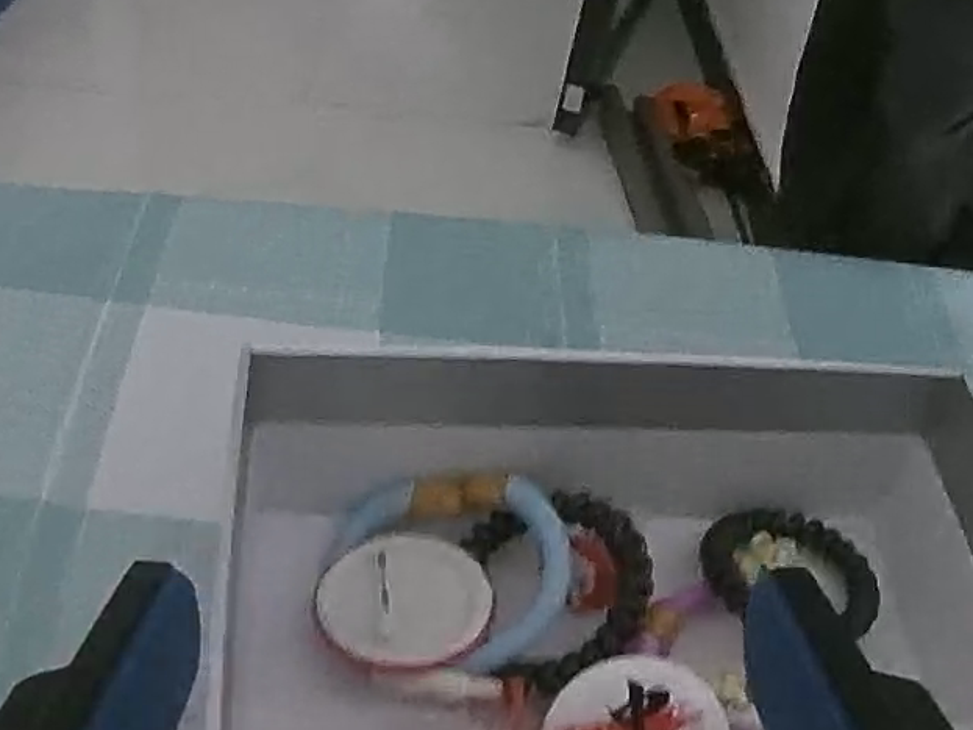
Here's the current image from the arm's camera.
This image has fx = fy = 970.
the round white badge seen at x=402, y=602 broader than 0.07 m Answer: No
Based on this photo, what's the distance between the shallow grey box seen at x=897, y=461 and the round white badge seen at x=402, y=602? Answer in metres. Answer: 0.140
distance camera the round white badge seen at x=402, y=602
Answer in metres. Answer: 0.215
